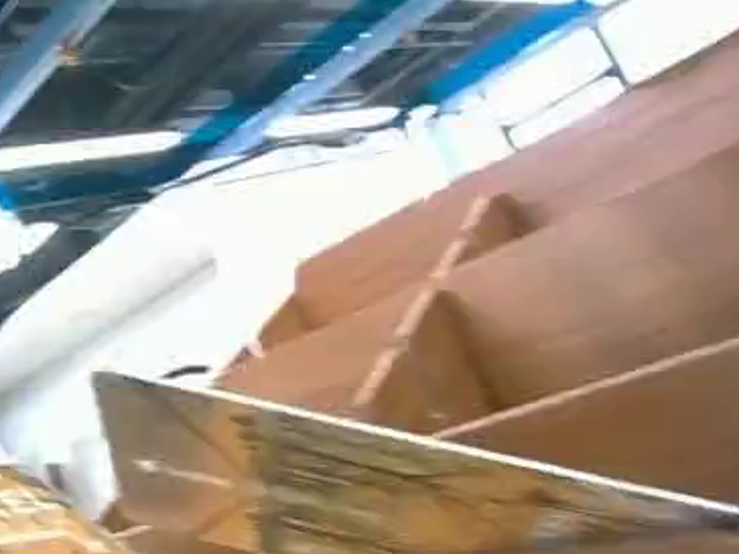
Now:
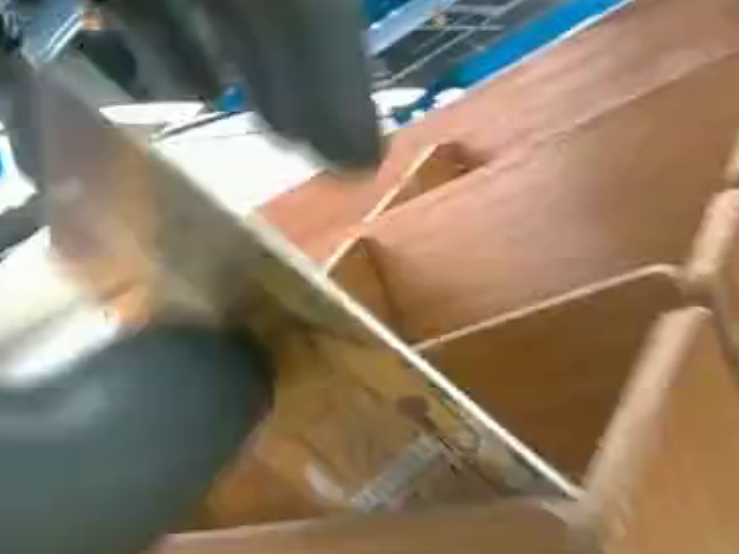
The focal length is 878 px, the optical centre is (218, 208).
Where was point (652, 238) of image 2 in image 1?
[712, 284]
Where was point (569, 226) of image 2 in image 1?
[635, 275]
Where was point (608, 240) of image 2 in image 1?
[671, 287]
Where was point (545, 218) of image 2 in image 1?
[611, 268]
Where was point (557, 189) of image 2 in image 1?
[621, 243]
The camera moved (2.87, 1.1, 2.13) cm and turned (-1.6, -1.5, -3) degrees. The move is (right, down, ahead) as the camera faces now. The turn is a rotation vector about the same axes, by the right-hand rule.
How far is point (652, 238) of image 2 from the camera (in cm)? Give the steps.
Same point in image 1: (712, 284)
Lens distortion: small
With the camera's turn undone = (712, 284) rotated by (1.6, 1.5, 3) degrees = (737, 287)
Parallax in x = 737 - 652 = 85 px
Pixels from centre = 737 - 218 = 519 px
Depth = (focal length × move right - pixels from centre × move ahead) / parallax = (878 × 2.87 - 519 × 2.13) / 85 = (2519.86 - 1105.47) / 85 = 1414.39 / 85 = 16.6 cm
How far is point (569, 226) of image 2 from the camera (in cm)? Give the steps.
Same point in image 1: (635, 275)
Lens distortion: small
With the camera's turn undone = (635, 275) rotated by (1.6, 1.5, 3) degrees = (659, 274)
Parallax in x = 659 - 569 = 90 px
Pixels from centre = 659 - 218 = 441 px
Depth = (focal length × move right - pixels from centre × move ahead) / parallax = (878 × 2.87 - 441 × 2.13) / 90 = (2519.86 - 939.33) / 90 = 1580.53 / 90 = 17.6 cm
